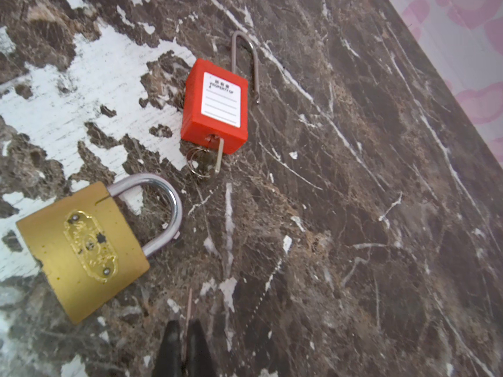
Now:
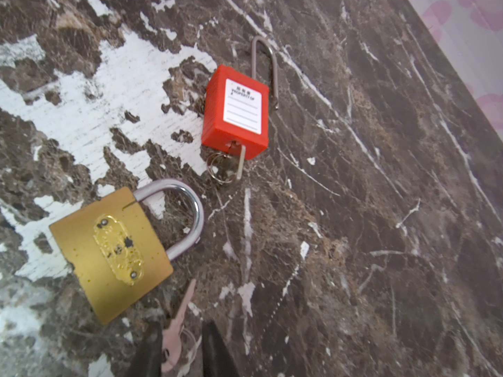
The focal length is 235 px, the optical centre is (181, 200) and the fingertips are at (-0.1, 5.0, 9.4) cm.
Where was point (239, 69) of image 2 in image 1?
[219, 64]
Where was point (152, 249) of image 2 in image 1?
[127, 244]
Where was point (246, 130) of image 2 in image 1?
[224, 123]
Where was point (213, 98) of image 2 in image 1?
[191, 91]
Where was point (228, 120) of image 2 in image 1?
[206, 113]
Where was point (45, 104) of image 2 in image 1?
[15, 98]
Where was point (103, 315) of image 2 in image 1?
[74, 314]
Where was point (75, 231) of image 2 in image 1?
[43, 228]
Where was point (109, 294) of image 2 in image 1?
[80, 292]
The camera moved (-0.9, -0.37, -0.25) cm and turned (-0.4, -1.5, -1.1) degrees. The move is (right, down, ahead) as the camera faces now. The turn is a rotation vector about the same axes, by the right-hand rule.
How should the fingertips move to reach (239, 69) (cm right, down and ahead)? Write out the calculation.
Match in image 1: (219, 64)
Lens distortion: small
With the camera's turn undone = (219, 64) rotated by (0.4, 1.5, 1.1) degrees = (228, 62)
Disparity in x = 228 - 239 = -11 px
Pixels from centre = 228 - 181 = 47 px
Depth = (focal length × move right - pixels from centre × move ahead) / disparity = (235 × (-0.9) - 47 × (-0.25)) / (-11) = (-211.5 - (-11.75)) / (-11) = -199.75 / (-11) = 18.2 cm
Right of the camera ≈ 4.5 cm
Down from the camera ≈ -9.5 cm
From the fingertips = (right, down, depth) - fingertips = (4.5, -9.5, 18.2) - (-0.1, 5.0, 9.4) = (4.6, -14.5, 8.8) cm
Between the fingers? no
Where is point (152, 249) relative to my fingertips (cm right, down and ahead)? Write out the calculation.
Match in image 1: (127, 244)
Lens distortion: small
With the camera's turn undone = (127, 244) rotated by (0.4, 1.5, 1.1) degrees = (133, 241)
Disparity in x = 133 - 152 = -19 px
Pixels from centre = 133 - 181 = -48 px
Depth = (focal length × move right - pixels from centre × move ahead) / disparity = (235 × (-0.9) - (-48) × (-0.25)) / (-19) = (-211.5 - 12) / (-19) = -223.5 / (-19) = 11.8 cm
Right of the camera ≈ -1.5 cm
Down from the camera ≈ 2.3 cm
From the fingertips = (right, down, depth) - fingertips = (-1.5, 2.3, 11.8) - (-0.1, 5.0, 9.4) = (-1.4, -2.7, 2.4) cm
Between the fingers? no
